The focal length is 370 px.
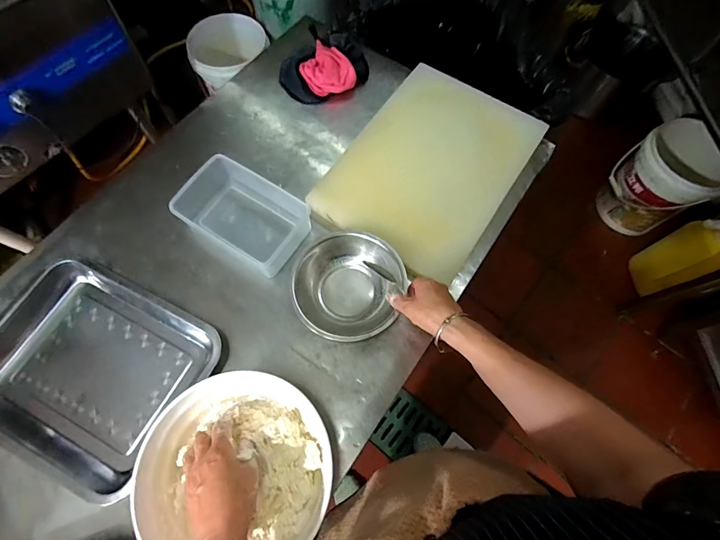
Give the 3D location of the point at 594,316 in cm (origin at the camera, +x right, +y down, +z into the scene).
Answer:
(90.0, 17.7, 144.0)

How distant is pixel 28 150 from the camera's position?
1047mm

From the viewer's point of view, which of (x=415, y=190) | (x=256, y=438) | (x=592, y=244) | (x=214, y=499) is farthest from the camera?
(x=592, y=244)

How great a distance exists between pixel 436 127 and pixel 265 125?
318mm

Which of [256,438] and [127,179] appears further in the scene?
[127,179]

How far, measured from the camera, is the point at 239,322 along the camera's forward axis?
56.1 centimetres

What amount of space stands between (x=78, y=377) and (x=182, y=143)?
415 mm

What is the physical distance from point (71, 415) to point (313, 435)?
1.125 ft

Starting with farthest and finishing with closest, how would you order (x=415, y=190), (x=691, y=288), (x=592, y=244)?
(x=592, y=244)
(x=691, y=288)
(x=415, y=190)

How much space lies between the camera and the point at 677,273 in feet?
4.040

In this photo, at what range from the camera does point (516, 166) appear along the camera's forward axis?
64.3 cm

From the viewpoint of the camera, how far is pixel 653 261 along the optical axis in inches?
51.02

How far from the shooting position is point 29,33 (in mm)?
960

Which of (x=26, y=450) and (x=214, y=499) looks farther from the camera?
(x=26, y=450)

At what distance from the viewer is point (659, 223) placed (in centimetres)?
130.0

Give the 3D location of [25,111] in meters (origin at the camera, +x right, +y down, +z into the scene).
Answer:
(-0.873, -0.415, 0.975)

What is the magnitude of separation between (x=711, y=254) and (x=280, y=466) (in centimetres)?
132.5

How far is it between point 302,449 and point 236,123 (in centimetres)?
57.7

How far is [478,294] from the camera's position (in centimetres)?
141.7

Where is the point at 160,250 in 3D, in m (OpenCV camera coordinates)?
(-0.323, -0.032, 0.606)

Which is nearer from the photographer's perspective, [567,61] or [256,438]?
[256,438]

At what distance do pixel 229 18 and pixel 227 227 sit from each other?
1.284 m

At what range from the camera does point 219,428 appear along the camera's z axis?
43.0cm
